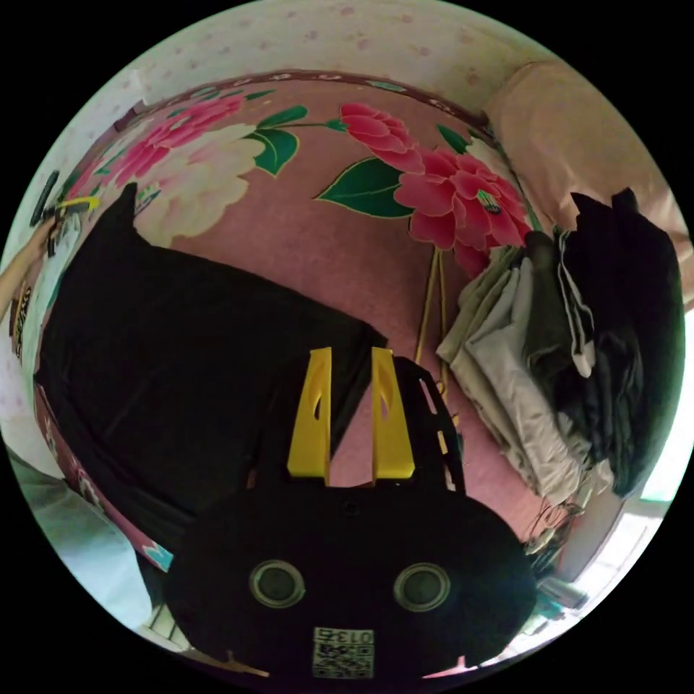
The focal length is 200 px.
**Question:** Work out how far the surface at column 209, row 312 is from the camera's viewpoint. Round it. Tell me briefly.
**Answer:** The depth is 23 cm.

**Question:** Is the surface at column 507, row 473 nearer to the camera than the surface at column 247, row 395, or the other way round? Tell me briefly.
**Answer:** That's the surface at column 247, row 395.

**Question:** What distance separates the surface at column 348, row 457 from the camera? Round it. Tell me briefly.
**Answer:** The camera is 24 cm from the surface at column 348, row 457.

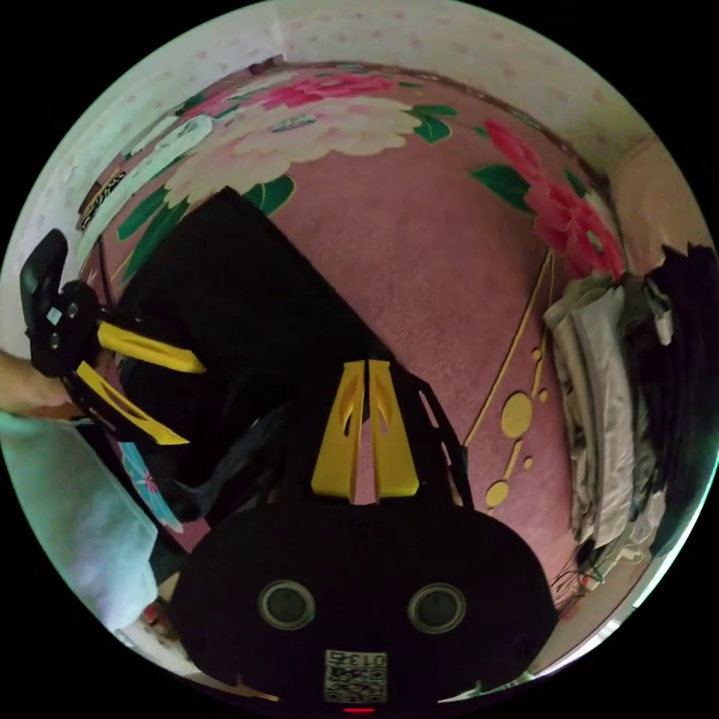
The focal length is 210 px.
**Question:** Work out how far the surface at column 454, row 238 is from the camera's viewpoint. Round it. Tell me briefly.
**Answer:** The depth is 25 cm.

**Question:** Is the surface at column 428, row 204 nearer to the camera than the surface at column 296, row 329, or the other way round? Tell me briefly.
**Answer:** That's the surface at column 296, row 329.

**Question:** What distance separates the surface at column 274, row 259 from the camera? Round it. Tell me briefly.
**Answer:** The camera is 23 cm from the surface at column 274, row 259.

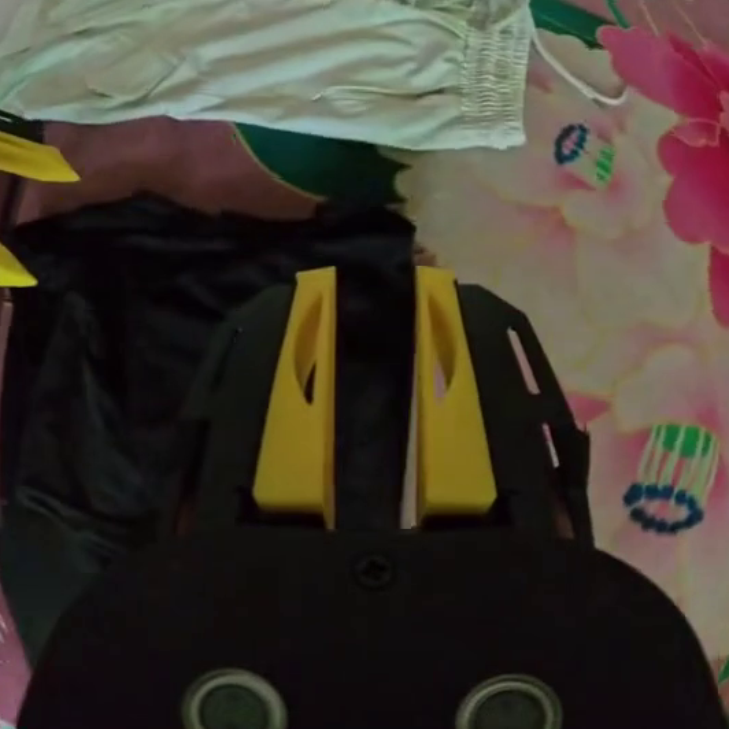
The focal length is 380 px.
**Question:** Work out how far the surface at column 478, row 18 is from the camera's viewpoint. Round it. Tell me briefly.
**Answer:** The depth is 30 cm.

**Question:** Is the surface at column 615, row 19 nearer to the camera than the surface at column 410, row 137, or the other way round? Tell me briefly.
**Answer:** That's the surface at column 410, row 137.

**Question:** What distance separates the surface at column 641, row 444 from the camera? Round it. Tell me briefly.
**Answer:** The camera is 29 cm from the surface at column 641, row 444.

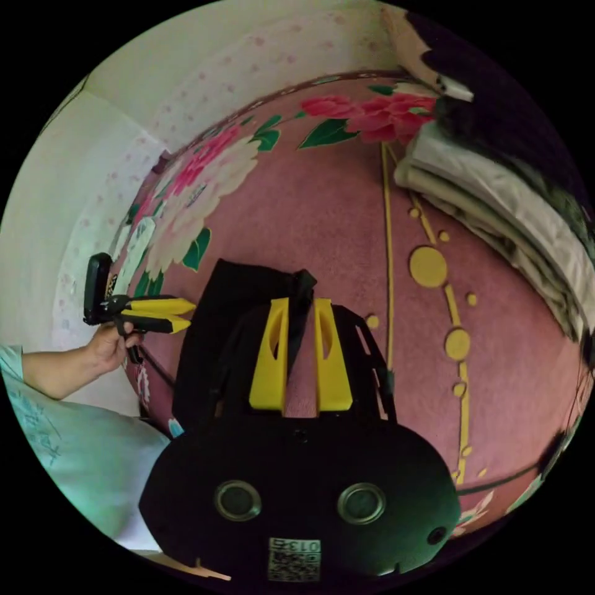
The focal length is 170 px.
**Question:** Work out how far the surface at column 213, row 341 is from the camera's viewpoint. Round it. Tell me briefly.
**Answer:** The depth is 28 cm.

**Question:** Is the surface at column 392, row 324 nearer to the camera than the surface at column 273, row 200, or the other way round? Tell me briefly.
**Answer:** That's the surface at column 392, row 324.

**Question:** What distance separates the surface at column 452, row 284 from the camera? Round it. Tell me briefly.
**Answer:** The camera is 17 cm from the surface at column 452, row 284.

